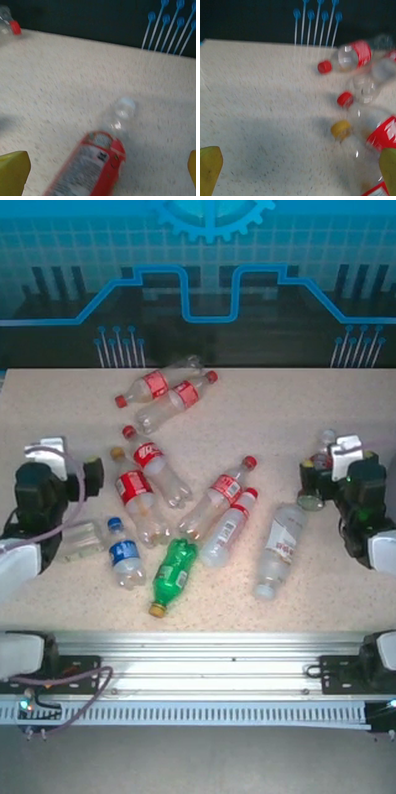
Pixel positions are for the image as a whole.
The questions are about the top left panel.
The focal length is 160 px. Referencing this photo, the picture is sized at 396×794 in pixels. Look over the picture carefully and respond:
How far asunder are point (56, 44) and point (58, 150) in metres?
0.293

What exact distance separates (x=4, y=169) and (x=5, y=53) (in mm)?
370

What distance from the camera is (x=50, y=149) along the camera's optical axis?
225mm

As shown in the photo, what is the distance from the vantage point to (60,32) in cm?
45.4

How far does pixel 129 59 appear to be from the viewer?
402 mm

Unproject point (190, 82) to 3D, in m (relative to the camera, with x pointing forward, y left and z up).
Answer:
(0.358, -0.215, 0.036)

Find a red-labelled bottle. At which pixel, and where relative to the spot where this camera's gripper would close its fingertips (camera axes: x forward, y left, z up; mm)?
(91, 169), offset (62, 12, -34)

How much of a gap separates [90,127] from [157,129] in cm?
11.2

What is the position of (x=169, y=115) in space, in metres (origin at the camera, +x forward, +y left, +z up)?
(0.284, -0.130, -0.032)

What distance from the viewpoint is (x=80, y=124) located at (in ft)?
0.844

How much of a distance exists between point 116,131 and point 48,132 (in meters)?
0.106

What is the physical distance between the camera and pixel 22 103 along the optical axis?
0.277 metres

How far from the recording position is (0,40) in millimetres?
389

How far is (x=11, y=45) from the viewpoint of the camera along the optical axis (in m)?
0.396

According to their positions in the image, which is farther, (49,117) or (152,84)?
(152,84)

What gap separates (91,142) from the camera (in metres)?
0.176

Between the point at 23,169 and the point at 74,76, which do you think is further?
the point at 74,76

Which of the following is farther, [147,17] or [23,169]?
[147,17]
